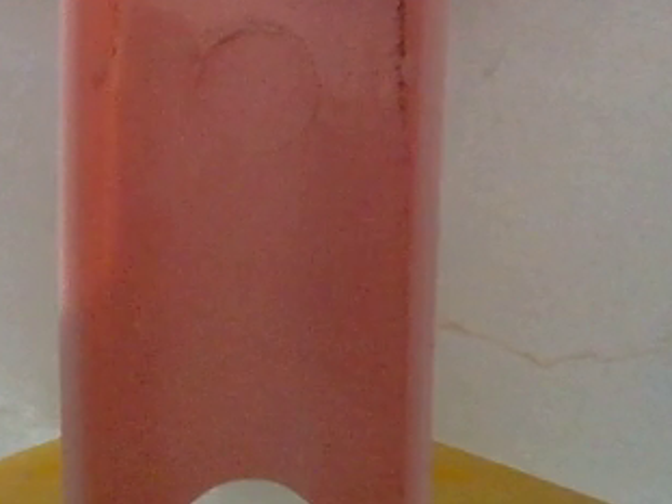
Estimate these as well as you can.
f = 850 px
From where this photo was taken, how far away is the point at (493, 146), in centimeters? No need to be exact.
It's roughly 11 centimeters from the lens.

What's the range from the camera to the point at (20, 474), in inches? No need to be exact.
Around 3 inches.

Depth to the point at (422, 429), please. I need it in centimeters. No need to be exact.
Depth: 7 centimeters.

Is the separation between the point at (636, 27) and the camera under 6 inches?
Yes.

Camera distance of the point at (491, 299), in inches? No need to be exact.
That's 4 inches.

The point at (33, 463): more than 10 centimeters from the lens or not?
No.

